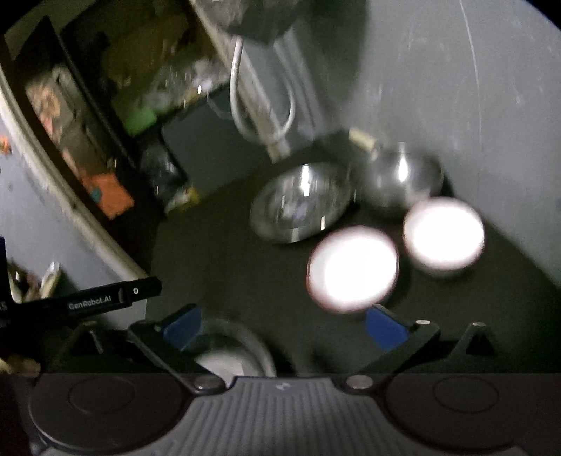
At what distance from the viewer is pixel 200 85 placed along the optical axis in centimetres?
102.8

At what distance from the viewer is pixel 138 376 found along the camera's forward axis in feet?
0.170

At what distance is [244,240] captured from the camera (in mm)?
386

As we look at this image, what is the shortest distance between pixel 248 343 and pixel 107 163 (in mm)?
1562

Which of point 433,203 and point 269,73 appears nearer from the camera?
point 433,203

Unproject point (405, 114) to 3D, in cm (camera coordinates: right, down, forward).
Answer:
(16.7, -17.8, 30.1)

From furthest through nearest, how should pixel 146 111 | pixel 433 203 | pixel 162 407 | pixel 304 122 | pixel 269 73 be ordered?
pixel 146 111 → pixel 304 122 → pixel 269 73 → pixel 433 203 → pixel 162 407

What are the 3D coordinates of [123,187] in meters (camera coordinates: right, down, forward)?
(-1.001, -0.348, 1.372)

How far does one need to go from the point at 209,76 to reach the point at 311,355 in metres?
1.284

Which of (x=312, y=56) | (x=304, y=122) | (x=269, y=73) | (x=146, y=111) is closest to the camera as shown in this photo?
(x=312, y=56)

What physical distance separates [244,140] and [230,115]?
0.135 meters

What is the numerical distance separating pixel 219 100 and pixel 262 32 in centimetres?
71.6

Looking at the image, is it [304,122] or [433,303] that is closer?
[433,303]

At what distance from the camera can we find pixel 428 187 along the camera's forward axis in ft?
0.889

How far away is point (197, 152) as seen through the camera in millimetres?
1068

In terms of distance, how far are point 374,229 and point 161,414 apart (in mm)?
300

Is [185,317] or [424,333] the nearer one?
[424,333]

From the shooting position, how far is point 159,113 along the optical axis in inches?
58.57

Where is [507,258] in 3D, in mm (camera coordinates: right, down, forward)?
(232, 16, 199)

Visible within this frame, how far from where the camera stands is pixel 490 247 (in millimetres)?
217

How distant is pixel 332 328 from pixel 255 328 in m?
0.084

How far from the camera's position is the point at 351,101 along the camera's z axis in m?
0.425

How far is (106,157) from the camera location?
4.028ft
